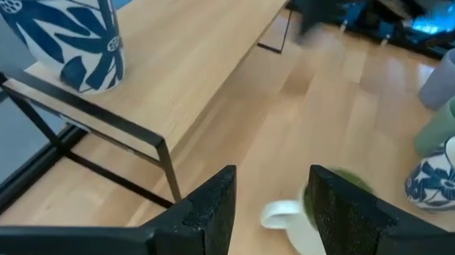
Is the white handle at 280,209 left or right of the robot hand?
Right.
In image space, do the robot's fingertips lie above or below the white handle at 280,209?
Above.
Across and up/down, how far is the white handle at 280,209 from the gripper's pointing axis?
2.6 centimetres to the right and 13.1 centimetres down.
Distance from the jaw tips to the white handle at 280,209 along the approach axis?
Approximately 14.9 centimetres.
